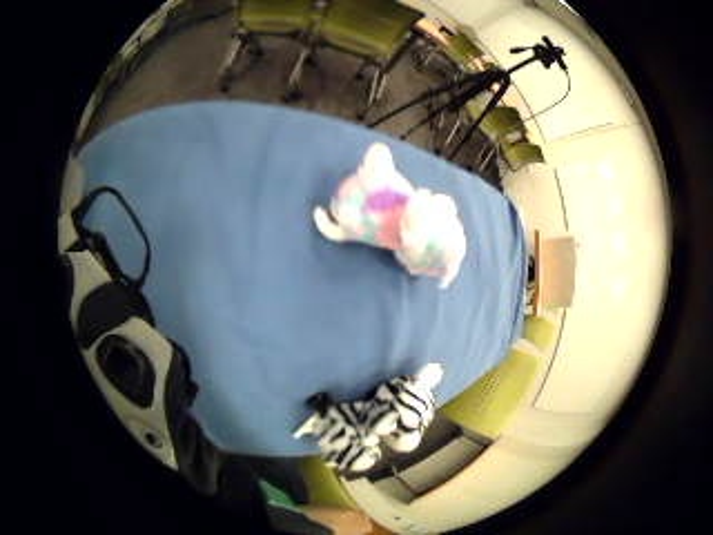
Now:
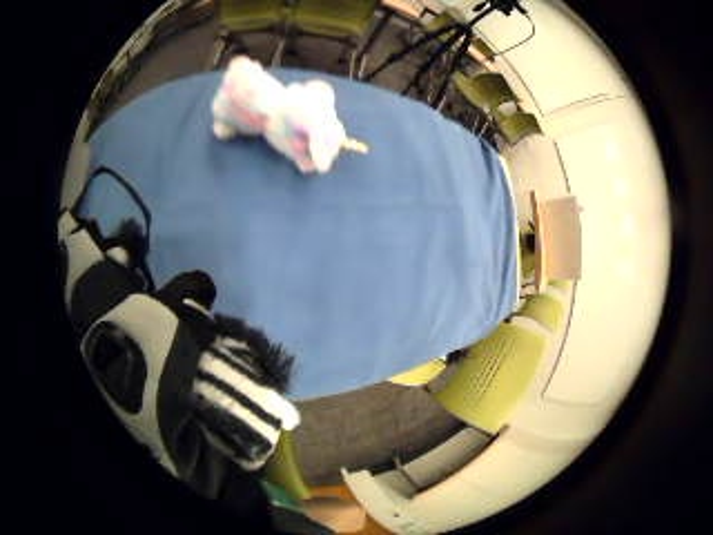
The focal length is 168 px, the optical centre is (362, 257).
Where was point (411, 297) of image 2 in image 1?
[463, 352]
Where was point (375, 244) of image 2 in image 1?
[450, 321]
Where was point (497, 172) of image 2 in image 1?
[519, 231]
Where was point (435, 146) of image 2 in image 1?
[486, 221]
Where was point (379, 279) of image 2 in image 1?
[449, 345]
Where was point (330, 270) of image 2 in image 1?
[423, 348]
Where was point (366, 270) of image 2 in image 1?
[443, 342]
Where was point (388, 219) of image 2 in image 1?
[459, 300]
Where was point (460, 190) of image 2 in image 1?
[497, 259]
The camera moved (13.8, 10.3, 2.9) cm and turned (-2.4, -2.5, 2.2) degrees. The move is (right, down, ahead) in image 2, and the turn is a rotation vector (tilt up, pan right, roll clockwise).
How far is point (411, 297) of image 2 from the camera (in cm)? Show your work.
Same point in image 1: (463, 352)
Lens distortion: too large to triangulate
Estimated depth ≈ 22.4 cm
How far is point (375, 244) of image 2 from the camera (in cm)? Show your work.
Same point in image 1: (450, 321)
Lens distortion: too large to triangulate
Estimated depth ≈ 20.6 cm
